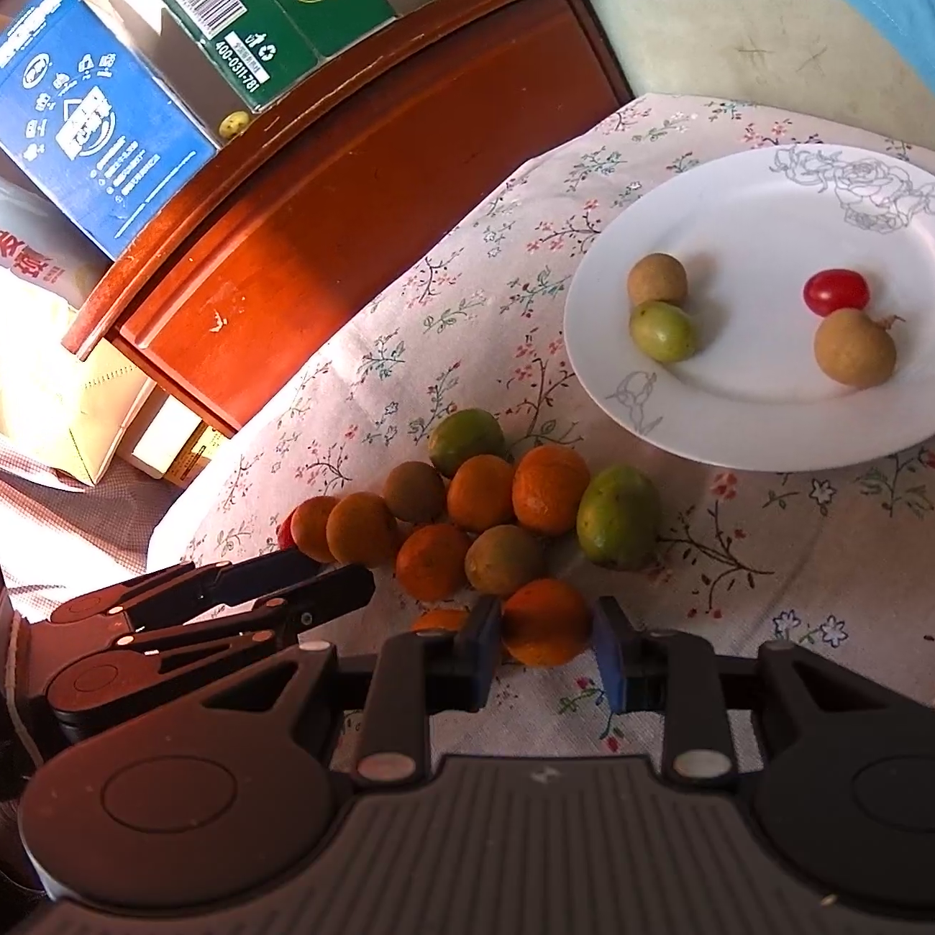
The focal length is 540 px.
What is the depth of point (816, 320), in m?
0.185
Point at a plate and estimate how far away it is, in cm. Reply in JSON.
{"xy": [756, 222], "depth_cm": 22.5}
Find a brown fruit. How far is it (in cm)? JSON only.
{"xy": [361, 523], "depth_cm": 21.1}
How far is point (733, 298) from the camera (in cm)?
21.0
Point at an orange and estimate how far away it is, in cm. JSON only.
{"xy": [552, 475], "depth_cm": 18.4}
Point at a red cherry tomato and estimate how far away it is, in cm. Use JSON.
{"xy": [832, 290], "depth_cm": 17.0}
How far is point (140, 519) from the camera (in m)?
0.472
